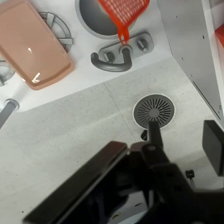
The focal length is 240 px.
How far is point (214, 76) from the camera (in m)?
0.331
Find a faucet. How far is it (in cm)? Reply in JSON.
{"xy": [112, 67], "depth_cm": 51.8}
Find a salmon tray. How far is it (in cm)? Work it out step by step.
Position in the image: (26, 43)
Endpoints: (5, 60), (49, 27)
Size in pixels = √((49 - 5)² + (60 - 27)²) = 55 px
Actual size ≈ 14.9 cm
Depth = focal length × actual size / size in pixels = 240 × 14.9 / 55 = 65.0 cm
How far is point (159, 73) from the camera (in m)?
1.192
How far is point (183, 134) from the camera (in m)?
1.415
